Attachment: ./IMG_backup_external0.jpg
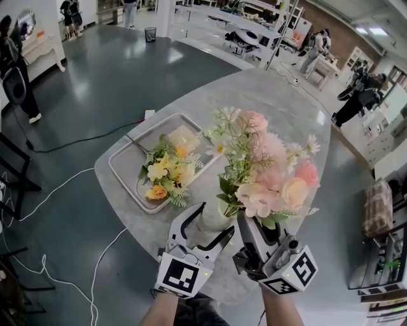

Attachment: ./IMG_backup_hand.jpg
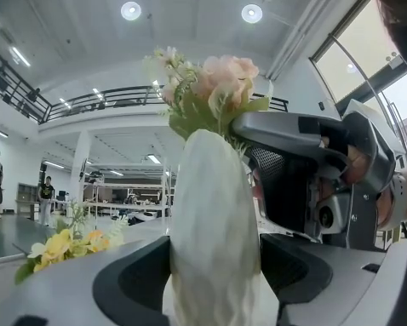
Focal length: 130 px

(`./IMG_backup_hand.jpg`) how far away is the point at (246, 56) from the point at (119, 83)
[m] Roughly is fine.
approx. 4.8 meters
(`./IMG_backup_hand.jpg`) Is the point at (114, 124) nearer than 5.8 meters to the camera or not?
yep
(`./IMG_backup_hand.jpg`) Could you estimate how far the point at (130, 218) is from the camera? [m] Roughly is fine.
approx. 2.2 meters
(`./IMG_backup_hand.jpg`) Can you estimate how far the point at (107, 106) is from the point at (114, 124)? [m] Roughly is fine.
approx. 1.0 meters
